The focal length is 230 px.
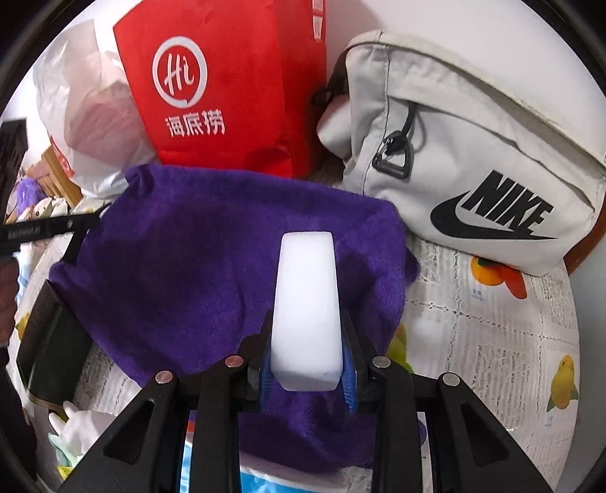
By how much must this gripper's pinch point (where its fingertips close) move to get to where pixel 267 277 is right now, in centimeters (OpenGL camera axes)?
(-3.4, 2.1, -6.0)

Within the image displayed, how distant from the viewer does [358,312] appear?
14.3 cm

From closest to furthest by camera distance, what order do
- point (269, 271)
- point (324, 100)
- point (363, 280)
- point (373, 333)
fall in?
point (373, 333), point (363, 280), point (269, 271), point (324, 100)

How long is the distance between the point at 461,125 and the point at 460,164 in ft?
0.10

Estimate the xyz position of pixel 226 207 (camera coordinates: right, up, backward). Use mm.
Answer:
(-89, 54, -239)

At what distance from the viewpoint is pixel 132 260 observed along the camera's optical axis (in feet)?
0.67

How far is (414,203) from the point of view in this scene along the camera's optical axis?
178 millimetres

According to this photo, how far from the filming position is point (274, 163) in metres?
0.22

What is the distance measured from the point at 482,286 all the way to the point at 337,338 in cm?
18.2

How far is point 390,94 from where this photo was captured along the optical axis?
0.14m

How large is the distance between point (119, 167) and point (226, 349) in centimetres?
31.7

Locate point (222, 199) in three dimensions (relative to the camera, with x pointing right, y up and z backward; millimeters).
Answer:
(-95, 64, -241)

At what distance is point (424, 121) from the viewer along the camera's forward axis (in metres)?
0.14

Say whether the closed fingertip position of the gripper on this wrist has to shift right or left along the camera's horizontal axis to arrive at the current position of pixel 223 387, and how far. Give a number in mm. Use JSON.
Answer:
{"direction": "left", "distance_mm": 27}

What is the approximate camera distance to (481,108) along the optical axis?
10.9 centimetres

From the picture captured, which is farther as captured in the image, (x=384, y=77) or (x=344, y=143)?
(x=344, y=143)

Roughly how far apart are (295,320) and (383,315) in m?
0.07

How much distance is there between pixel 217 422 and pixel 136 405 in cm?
2.8

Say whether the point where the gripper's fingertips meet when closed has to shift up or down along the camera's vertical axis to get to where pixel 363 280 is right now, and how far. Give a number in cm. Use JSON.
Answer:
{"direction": "up", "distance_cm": 2.1}

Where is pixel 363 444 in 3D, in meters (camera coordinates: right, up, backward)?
(0.029, -0.099, -0.092)

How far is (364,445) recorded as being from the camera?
0.300 ft

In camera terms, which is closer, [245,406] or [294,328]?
[245,406]

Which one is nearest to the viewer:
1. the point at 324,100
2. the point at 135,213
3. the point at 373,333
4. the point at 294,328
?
the point at 294,328

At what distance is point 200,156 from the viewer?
9.27 inches

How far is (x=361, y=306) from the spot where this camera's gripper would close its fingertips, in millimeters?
37

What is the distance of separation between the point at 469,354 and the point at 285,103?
260 millimetres

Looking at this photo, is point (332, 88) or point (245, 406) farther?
point (332, 88)
